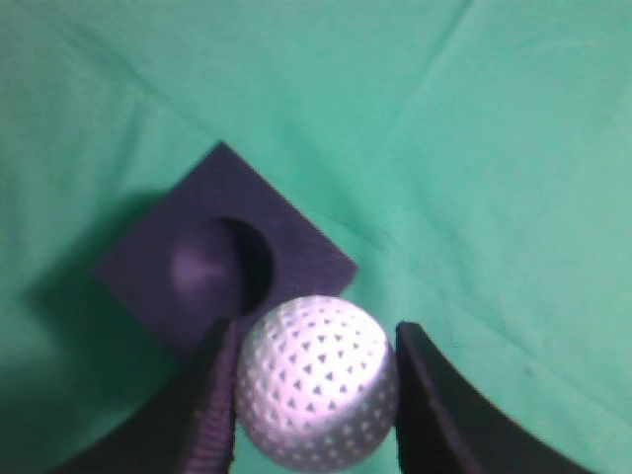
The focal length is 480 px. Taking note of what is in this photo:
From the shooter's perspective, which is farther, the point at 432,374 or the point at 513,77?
the point at 513,77

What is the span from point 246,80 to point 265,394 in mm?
252

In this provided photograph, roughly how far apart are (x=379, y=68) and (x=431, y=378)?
258mm

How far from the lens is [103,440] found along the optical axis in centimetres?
7.0

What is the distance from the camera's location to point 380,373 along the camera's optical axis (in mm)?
101

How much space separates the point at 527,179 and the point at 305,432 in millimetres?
245

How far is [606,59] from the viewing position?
12.08 inches

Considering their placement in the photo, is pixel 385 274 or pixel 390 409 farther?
pixel 385 274

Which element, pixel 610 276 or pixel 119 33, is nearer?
pixel 610 276

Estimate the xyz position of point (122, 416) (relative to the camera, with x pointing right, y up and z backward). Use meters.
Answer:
(-0.108, -0.109, -0.271)

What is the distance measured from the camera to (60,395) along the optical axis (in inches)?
10.80

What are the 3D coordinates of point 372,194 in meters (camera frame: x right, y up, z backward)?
(0.033, 0.015, -0.295)

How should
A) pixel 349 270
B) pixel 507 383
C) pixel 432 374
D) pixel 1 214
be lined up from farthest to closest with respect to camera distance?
pixel 1 214
pixel 507 383
pixel 349 270
pixel 432 374

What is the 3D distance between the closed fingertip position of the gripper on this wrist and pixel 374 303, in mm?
164

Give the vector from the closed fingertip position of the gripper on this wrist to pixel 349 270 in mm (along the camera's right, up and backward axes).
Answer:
(14, 4, -82)

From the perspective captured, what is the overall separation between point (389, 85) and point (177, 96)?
0.136m

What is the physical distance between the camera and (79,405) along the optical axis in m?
0.273

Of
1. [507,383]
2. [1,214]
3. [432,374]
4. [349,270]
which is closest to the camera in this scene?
[432,374]

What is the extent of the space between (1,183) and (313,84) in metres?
0.205

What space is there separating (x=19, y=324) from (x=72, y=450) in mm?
78

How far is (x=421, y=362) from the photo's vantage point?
0.094 metres

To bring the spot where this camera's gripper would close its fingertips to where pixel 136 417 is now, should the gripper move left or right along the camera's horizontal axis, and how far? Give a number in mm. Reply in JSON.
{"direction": "left", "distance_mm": 27}

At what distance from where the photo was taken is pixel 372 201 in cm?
29.4

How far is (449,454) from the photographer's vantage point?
0.071 metres

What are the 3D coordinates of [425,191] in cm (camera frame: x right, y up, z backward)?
(6.5, 1.7, -29.4)

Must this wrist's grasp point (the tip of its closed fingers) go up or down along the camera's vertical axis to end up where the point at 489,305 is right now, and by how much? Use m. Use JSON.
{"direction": "down", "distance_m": 0.024}

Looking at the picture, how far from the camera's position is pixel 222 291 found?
0.212 metres
